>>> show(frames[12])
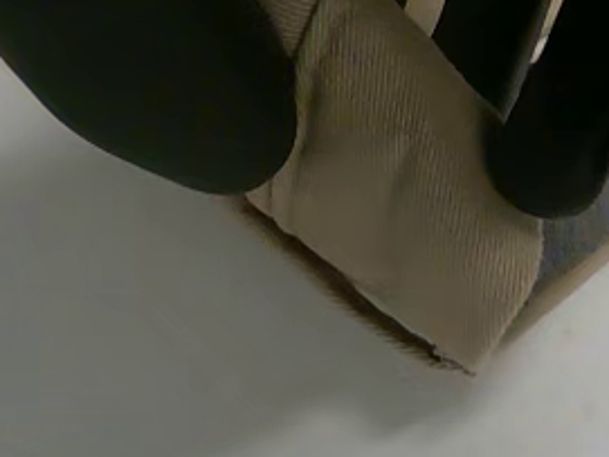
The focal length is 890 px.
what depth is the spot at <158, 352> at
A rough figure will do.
6 in.

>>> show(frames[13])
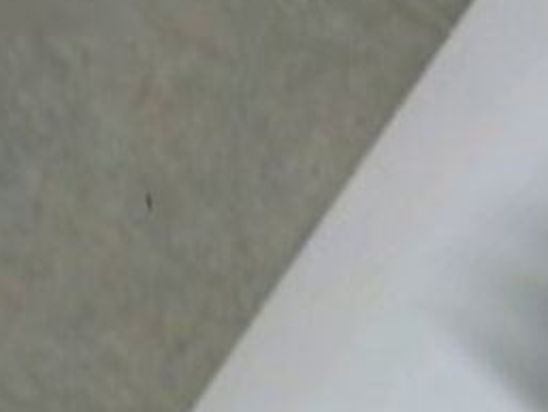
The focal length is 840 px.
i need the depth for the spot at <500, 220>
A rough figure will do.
13 in.

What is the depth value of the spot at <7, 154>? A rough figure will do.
21 in.

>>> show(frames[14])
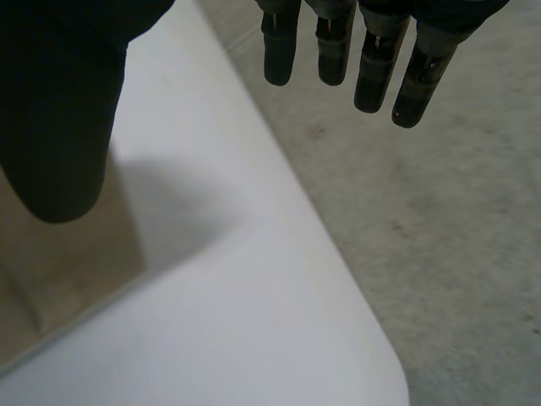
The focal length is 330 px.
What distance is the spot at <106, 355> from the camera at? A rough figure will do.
6 in.

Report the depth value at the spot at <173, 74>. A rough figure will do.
15 in.

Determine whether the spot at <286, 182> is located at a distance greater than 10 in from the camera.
Yes.

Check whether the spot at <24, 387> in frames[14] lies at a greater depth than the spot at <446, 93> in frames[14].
No.

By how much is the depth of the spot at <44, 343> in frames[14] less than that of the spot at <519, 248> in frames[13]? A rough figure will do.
7 in.

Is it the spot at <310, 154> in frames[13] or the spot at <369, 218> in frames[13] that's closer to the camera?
The spot at <369, 218> in frames[13].

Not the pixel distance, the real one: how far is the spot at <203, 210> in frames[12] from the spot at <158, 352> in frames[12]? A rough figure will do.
1 in.

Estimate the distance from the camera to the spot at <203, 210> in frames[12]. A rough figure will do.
6 in.

